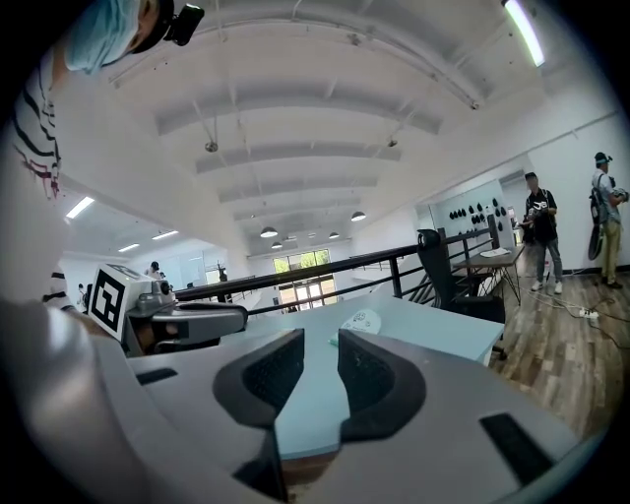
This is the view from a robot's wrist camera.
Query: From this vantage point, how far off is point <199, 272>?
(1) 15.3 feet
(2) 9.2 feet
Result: (1)
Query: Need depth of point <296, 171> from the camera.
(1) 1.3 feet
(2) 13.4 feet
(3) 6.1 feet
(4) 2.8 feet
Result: (2)
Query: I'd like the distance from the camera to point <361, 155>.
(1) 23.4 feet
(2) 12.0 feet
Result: (2)
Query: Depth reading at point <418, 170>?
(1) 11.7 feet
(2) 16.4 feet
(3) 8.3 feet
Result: (1)
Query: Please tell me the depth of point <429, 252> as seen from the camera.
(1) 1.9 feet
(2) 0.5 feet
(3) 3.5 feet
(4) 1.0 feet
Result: (3)
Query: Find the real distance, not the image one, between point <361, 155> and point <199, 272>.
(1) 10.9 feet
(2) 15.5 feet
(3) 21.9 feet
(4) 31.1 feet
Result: (3)
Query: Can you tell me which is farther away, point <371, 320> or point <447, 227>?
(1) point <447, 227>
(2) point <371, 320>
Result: (1)
